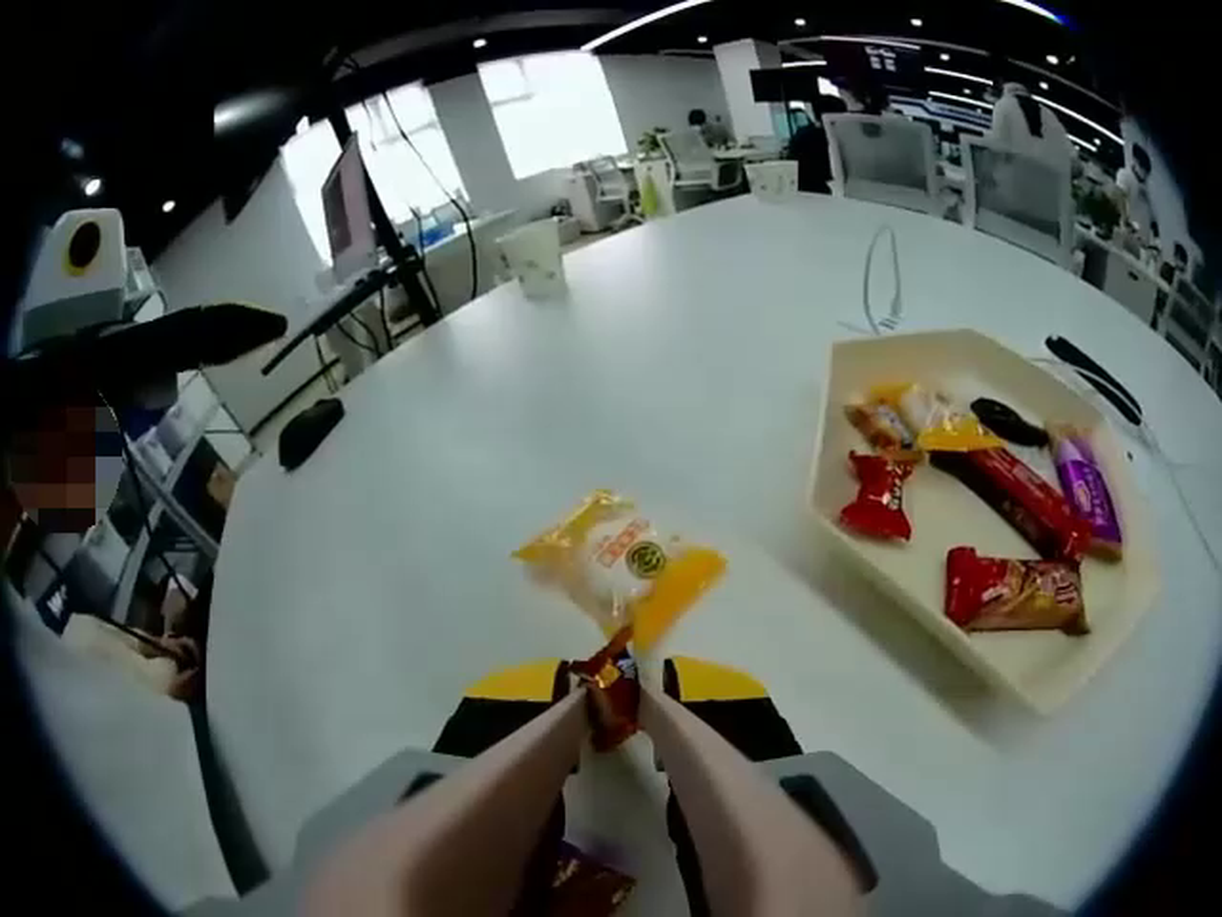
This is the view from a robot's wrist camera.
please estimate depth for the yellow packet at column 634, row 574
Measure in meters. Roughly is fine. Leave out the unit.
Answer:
0.14
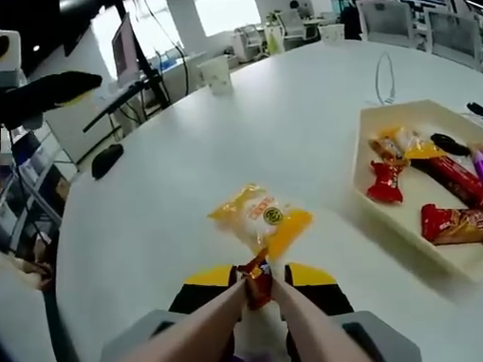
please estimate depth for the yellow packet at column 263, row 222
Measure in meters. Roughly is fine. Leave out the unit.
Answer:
0.14
